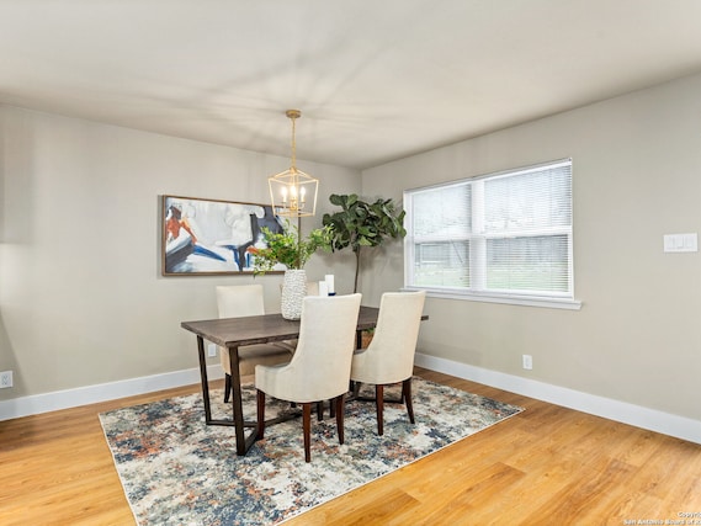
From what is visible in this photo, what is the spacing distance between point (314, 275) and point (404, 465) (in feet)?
9.39

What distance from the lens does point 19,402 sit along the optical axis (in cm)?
296

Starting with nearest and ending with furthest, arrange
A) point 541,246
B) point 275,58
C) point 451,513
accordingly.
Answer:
point 451,513
point 275,58
point 541,246

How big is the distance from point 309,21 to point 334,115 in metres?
1.27

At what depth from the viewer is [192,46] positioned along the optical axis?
86.3 inches

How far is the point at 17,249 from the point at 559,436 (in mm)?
4258

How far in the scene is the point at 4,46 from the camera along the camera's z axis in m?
2.13

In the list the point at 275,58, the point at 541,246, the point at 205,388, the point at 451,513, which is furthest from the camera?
the point at 541,246

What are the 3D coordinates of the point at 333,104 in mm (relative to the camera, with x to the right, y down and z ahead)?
(-141, -1237, 3038)

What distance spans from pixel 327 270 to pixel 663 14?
3724mm

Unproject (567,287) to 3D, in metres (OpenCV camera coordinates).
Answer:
(1.81, 0.21, 3.35)

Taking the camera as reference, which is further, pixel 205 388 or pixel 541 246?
pixel 541 246

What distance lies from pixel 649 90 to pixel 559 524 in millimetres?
2862

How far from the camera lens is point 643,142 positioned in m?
2.88

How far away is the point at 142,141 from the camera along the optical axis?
11.7ft

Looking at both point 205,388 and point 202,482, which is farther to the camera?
point 205,388

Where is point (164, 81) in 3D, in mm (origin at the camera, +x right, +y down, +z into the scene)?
(-1267, -1229, 2602)

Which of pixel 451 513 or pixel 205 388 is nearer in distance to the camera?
pixel 451 513

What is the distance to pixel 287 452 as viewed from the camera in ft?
7.93

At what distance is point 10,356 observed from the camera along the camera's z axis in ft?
9.70

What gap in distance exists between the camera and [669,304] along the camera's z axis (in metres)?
2.77

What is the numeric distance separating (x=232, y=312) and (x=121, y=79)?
6.26 feet

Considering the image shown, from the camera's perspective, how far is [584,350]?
3193 millimetres
